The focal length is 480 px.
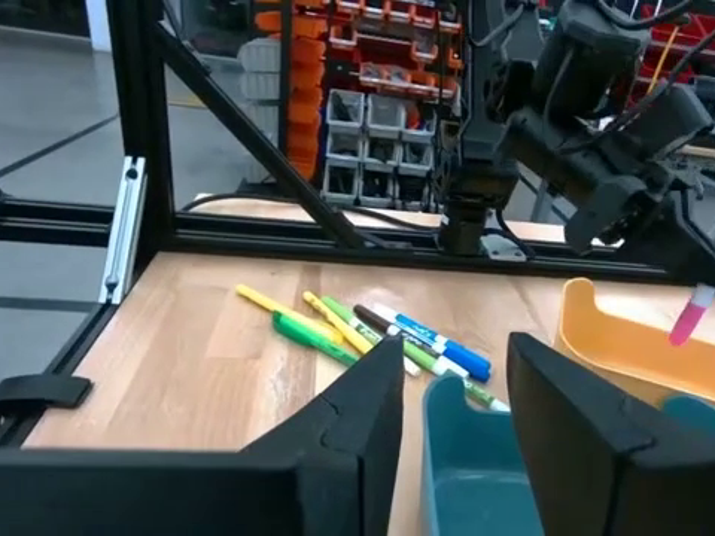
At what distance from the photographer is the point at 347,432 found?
0.063 meters

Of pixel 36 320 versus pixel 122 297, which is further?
pixel 36 320

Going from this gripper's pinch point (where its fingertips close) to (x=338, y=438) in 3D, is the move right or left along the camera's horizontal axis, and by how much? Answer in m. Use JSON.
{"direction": "left", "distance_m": 0.024}

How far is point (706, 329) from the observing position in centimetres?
52.3

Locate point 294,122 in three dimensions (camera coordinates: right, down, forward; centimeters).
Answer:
(-31.4, -73.8, 247.7)

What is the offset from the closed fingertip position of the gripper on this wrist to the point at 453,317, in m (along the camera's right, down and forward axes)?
(0.081, 0.034, 0.390)

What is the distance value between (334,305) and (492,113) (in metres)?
0.239

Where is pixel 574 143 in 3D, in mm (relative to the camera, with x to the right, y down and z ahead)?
(168, -96, 356)

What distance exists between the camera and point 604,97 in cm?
34.5

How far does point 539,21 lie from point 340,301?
1.138 feet

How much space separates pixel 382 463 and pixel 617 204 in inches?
11.21

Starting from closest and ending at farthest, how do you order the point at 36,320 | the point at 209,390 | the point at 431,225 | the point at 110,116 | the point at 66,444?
the point at 66,444 → the point at 209,390 → the point at 431,225 → the point at 36,320 → the point at 110,116

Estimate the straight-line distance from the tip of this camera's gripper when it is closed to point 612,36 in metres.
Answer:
0.309

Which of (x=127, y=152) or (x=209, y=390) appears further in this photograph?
(x=127, y=152)

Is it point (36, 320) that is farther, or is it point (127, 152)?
point (36, 320)

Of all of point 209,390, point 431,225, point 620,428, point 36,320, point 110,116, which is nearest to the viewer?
point 620,428

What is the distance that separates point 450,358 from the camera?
1.404 ft

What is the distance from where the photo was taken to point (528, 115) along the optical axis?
38.0 centimetres

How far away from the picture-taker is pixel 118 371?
389 mm

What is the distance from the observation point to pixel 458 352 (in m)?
0.429

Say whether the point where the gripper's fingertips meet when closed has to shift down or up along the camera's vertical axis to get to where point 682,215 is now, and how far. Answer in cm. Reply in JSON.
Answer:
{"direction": "up", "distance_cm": 5.8}

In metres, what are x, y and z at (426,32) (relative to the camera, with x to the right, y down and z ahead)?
(0.305, -1.029, 2.061)

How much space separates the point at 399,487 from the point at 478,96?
0.391 metres

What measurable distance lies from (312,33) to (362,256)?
1996mm

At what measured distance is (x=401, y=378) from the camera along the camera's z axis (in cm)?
8.6

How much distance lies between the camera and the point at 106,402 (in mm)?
361

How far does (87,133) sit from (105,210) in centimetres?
326.8
